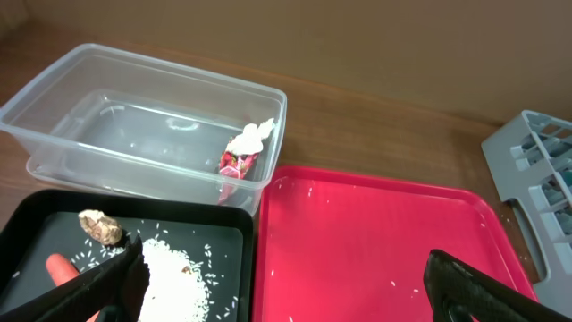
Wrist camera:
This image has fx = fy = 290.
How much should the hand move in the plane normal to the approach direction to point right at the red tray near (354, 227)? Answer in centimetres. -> right by 10.3 cm and down by 20.9 cm
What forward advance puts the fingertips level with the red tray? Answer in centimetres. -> 28.0 cm
